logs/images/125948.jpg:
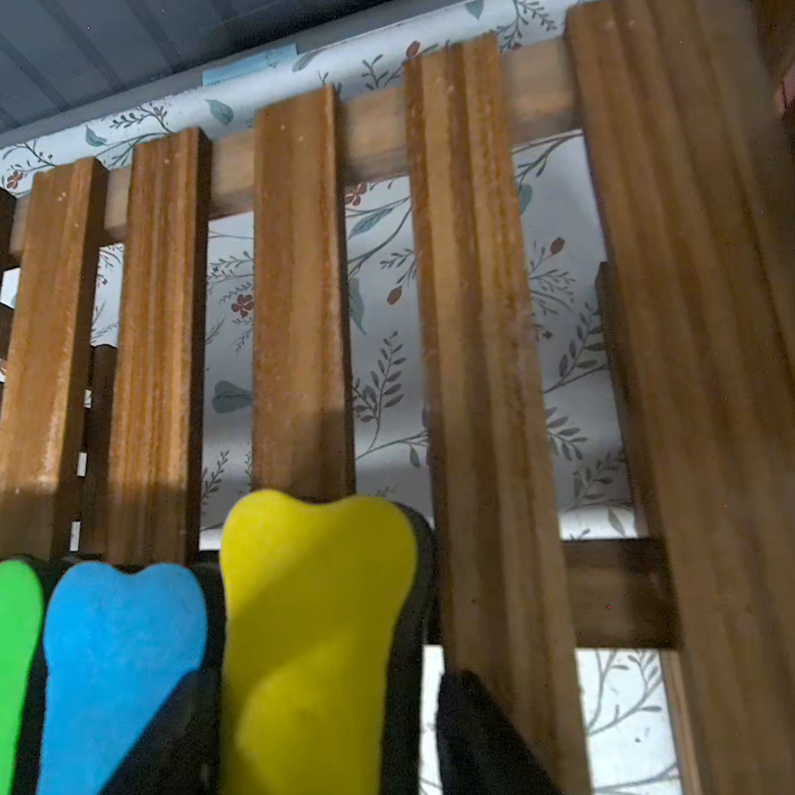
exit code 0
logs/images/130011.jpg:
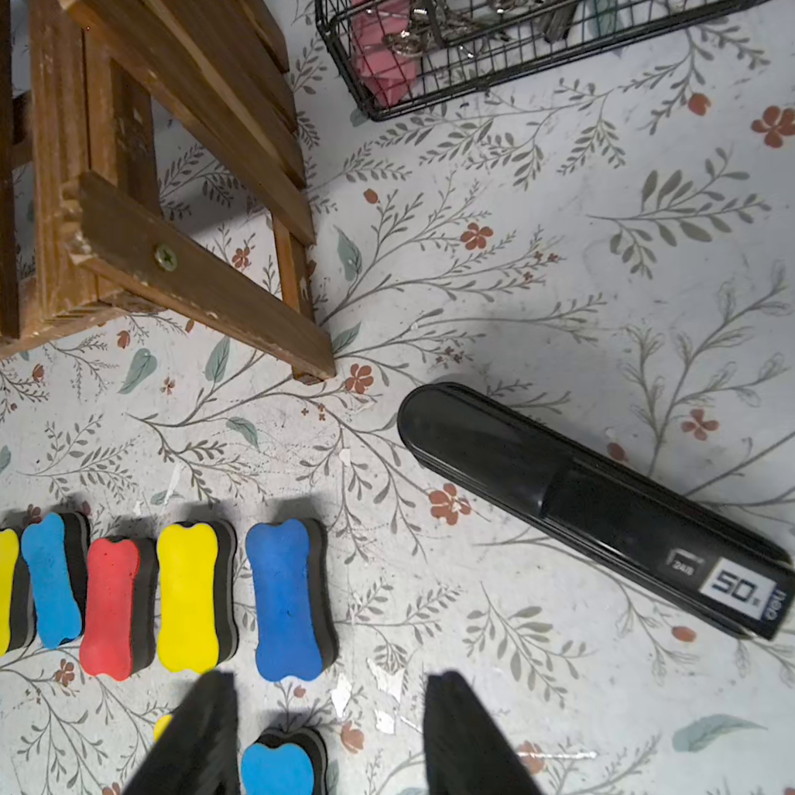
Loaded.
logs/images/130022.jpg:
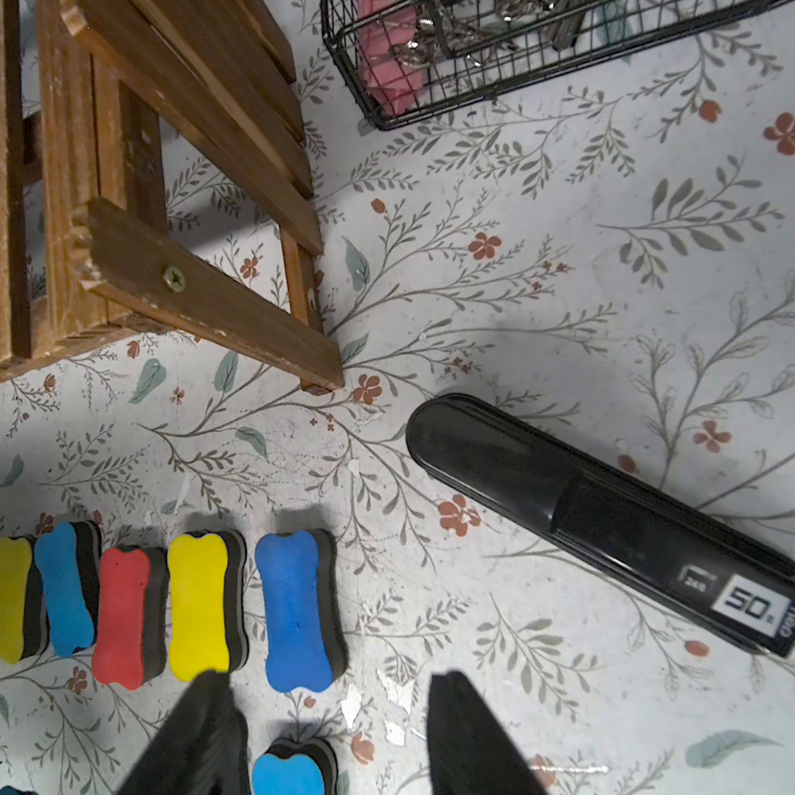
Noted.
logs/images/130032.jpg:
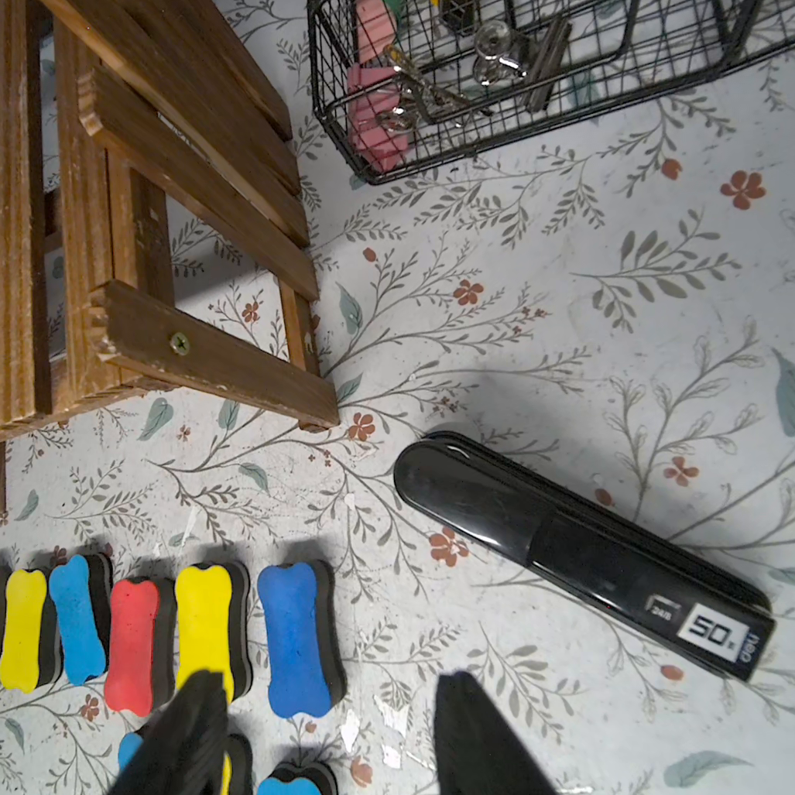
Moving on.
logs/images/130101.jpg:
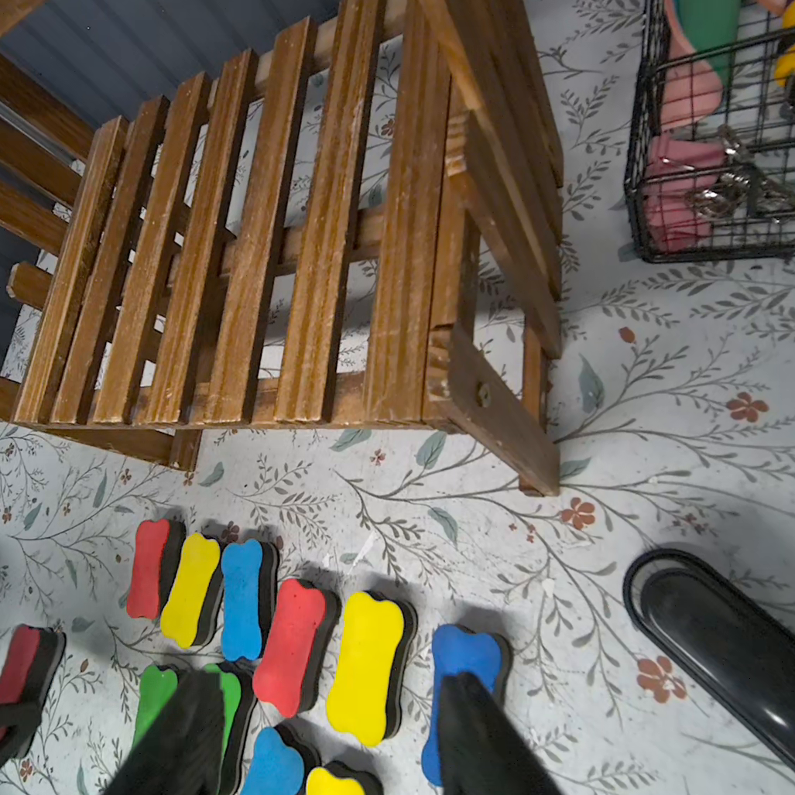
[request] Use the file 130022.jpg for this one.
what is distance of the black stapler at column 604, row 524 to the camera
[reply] About 185 mm.
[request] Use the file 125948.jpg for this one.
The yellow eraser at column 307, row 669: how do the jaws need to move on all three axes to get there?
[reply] Go 5 mm left, 12 mm up and 4 mm back.
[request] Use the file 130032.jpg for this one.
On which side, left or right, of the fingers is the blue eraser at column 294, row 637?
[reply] I'd say left.
